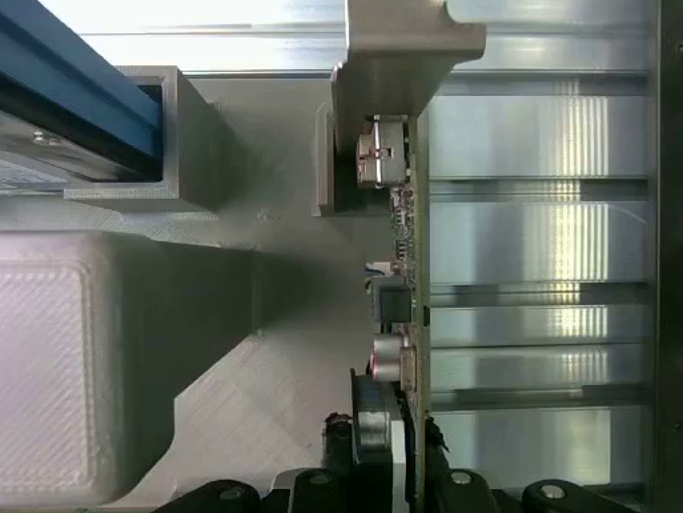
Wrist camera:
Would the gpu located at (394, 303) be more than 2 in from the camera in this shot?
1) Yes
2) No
1)
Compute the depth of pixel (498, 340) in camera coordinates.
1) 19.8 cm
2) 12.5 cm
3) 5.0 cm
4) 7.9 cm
1)
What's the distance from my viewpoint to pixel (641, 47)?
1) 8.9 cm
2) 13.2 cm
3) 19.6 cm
3)
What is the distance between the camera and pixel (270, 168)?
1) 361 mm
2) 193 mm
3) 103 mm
2)
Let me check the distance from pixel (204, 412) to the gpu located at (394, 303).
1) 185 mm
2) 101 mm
2)
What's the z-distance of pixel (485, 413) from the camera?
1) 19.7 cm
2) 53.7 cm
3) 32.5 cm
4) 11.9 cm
1)
